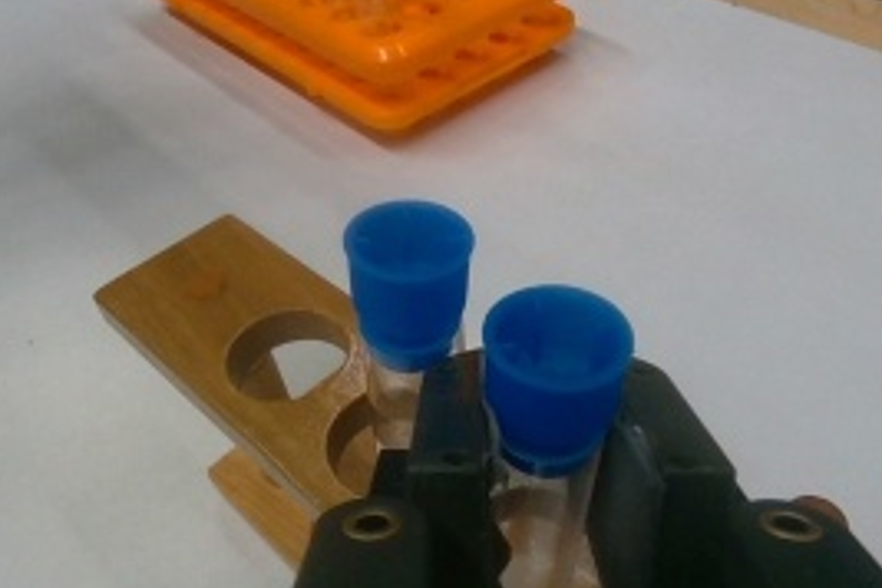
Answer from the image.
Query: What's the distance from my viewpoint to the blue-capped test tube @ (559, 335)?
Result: 7.9 centimeters.
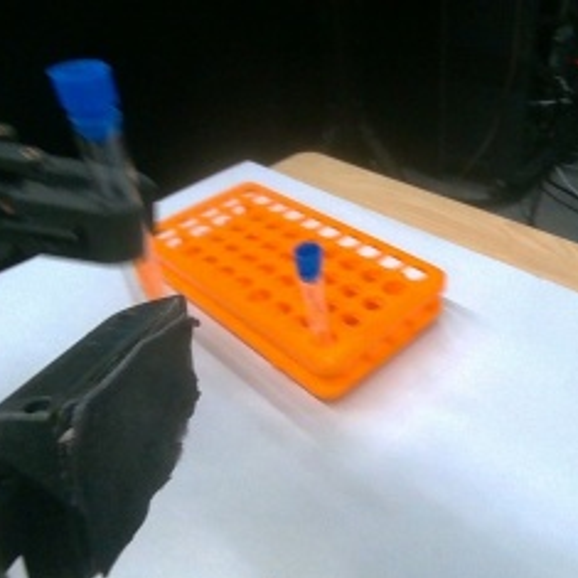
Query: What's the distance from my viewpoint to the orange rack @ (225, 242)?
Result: 43.9 centimeters.
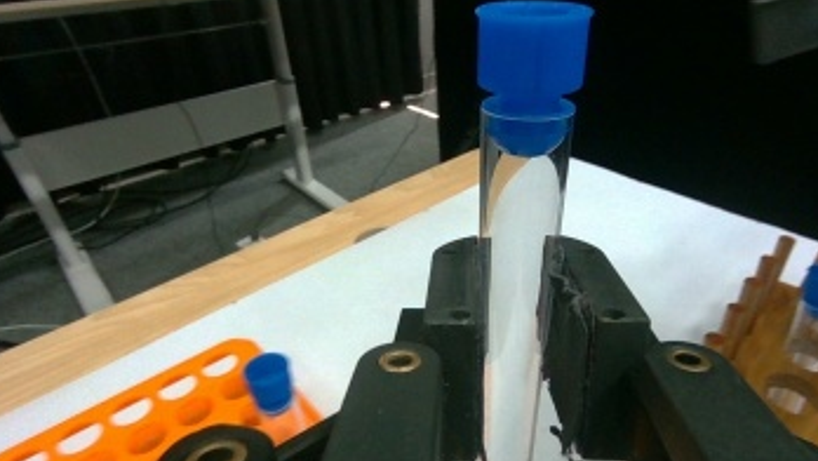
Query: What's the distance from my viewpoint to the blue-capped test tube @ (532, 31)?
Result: 5.8 centimeters.
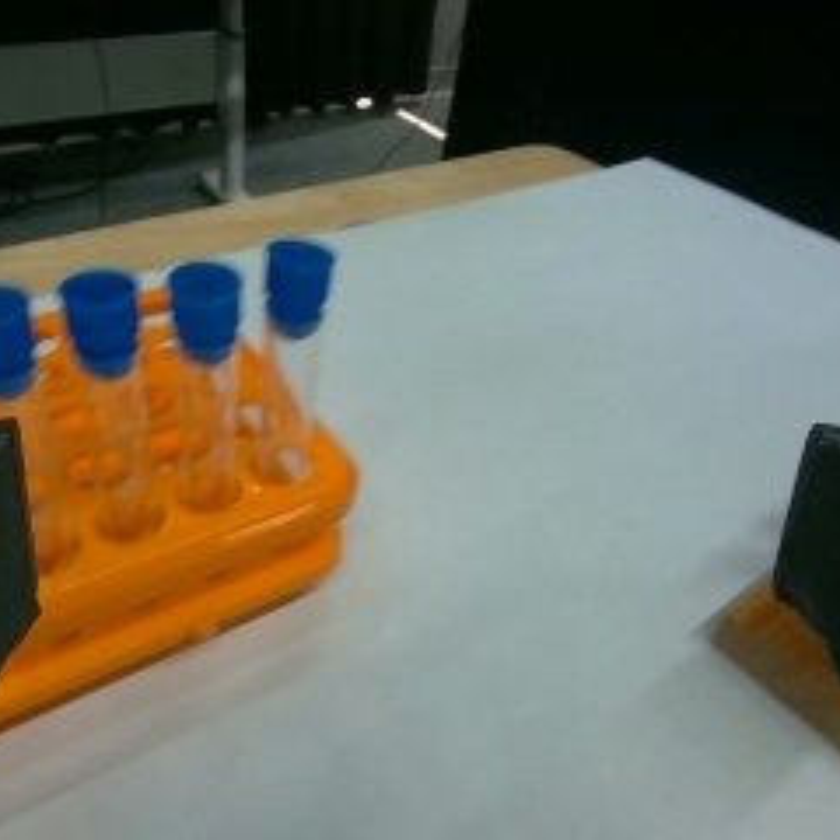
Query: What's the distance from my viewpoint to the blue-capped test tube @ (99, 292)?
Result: 15.8 centimeters.
